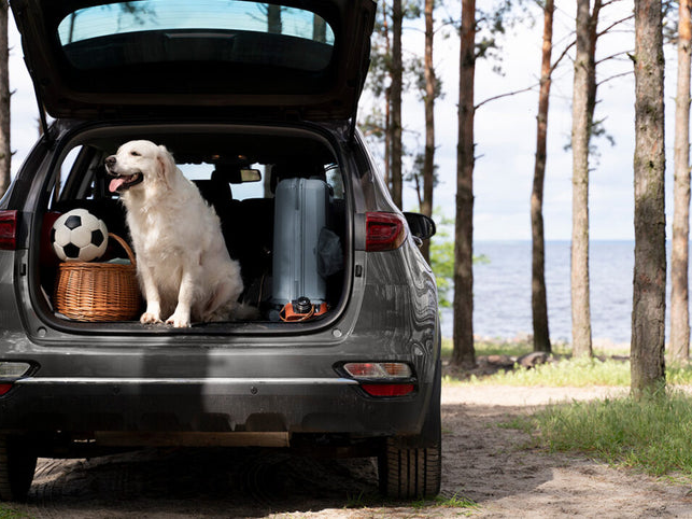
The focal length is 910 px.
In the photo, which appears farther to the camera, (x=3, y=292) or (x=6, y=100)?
(x=6, y=100)

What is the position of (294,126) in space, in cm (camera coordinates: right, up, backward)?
(-27, 69, -474)

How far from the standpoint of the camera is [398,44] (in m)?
17.8

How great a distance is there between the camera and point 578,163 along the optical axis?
16.3 meters

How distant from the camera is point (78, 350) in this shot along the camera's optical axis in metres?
3.99

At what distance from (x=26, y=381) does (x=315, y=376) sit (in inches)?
49.9

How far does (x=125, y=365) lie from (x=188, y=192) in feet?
4.89

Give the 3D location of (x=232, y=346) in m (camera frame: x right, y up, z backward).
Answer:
(-0.50, -0.39, -4.04)

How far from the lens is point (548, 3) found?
19.8m

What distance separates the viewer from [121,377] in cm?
395

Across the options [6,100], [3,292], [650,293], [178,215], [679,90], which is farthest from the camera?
[679,90]

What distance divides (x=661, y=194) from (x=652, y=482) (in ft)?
12.6

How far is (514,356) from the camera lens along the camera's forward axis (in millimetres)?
18853

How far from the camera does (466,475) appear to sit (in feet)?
19.0

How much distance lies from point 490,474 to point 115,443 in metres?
2.65

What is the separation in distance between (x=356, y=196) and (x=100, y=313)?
1.48 meters

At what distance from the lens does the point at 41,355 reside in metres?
3.99

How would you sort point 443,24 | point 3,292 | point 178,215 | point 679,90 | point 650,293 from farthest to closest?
1. point 443,24
2. point 679,90
3. point 650,293
4. point 178,215
5. point 3,292

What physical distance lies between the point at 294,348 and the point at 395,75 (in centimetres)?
1454

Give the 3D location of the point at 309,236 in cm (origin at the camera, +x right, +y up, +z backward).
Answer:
(-21, 13, -515)

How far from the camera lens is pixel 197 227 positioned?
17.1 feet

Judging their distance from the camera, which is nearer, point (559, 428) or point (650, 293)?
point (559, 428)

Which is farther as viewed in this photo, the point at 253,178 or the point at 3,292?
the point at 253,178
